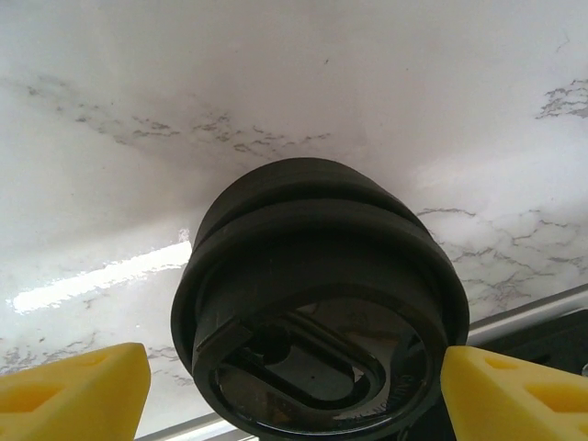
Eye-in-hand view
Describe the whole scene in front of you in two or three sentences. A round black plastic lid, seen from above, sits between two yellow gripper fingers at the bottom of the view. Behind it is a glossy white surface with grey marble-like veins and a bright streak of reflected light on the left. A pale edge and a dark area show at the lower right.
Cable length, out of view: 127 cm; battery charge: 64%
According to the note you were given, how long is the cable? The cable is 127 cm long.
What is the two-direction offset between the gripper axis and the round black plastic lid located at x=322, y=304? Measure in mm. Roughly is fine. right 6 mm and up 20 mm
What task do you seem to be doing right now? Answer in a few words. Reaching for a black lid
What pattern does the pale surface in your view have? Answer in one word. Marble
